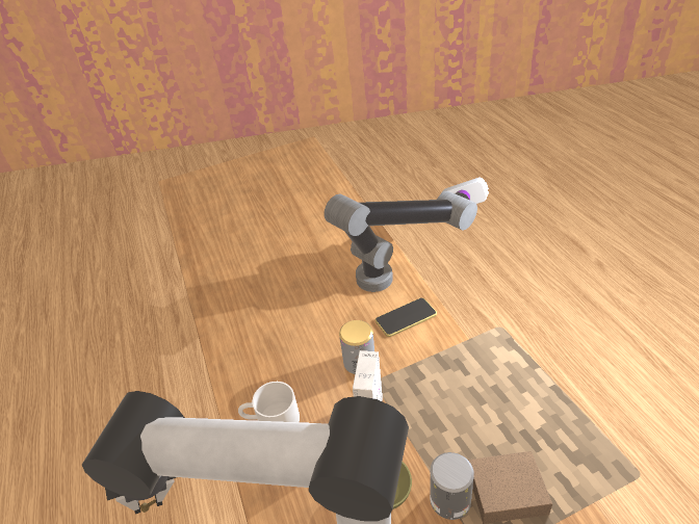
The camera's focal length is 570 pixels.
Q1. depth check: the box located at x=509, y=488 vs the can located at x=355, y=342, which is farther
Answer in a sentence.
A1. Of the box located at x=509, y=488 and the can located at x=355, y=342, the one with the larger depth is the can.

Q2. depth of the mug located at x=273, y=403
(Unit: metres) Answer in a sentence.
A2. The estimated depth of the mug located at x=273, y=403 from the camera is 1.26 m.

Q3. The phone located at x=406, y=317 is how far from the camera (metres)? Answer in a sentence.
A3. From the viewpoint of this photo, the phone located at x=406, y=317 is 1.41 m away.

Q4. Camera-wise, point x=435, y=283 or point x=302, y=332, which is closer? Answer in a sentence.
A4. From the camera's viewpoint, the closer of point x=435, y=283 and point x=302, y=332 is point x=302, y=332.

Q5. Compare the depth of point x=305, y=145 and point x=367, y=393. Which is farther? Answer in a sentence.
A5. Between point x=305, y=145 and point x=367, y=393, the object deeper in the scene is point x=305, y=145.

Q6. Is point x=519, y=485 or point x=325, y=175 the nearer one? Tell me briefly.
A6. Depth-wise, of point x=519, y=485 and point x=325, y=175, the nearer is point x=519, y=485.

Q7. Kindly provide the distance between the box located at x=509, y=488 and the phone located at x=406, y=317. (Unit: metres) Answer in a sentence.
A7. The box located at x=509, y=488 and the phone located at x=406, y=317 sit about 0.48 m from each other.

